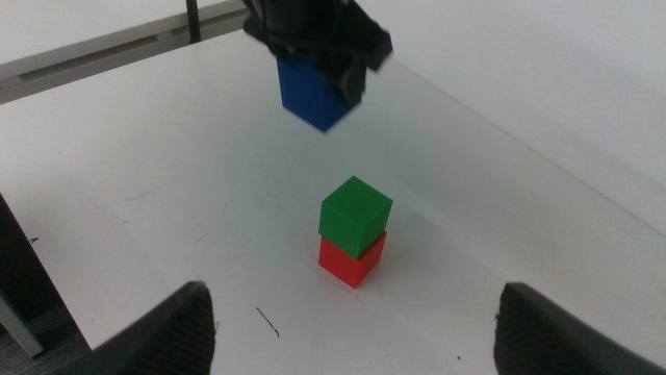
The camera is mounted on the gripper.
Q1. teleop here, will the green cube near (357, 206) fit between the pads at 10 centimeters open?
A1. yep

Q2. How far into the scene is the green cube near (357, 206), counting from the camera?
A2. 44.6 centimeters

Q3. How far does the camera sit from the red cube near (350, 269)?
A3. 48.1 centimeters

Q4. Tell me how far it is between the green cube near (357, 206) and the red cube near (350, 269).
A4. 7.4 centimeters

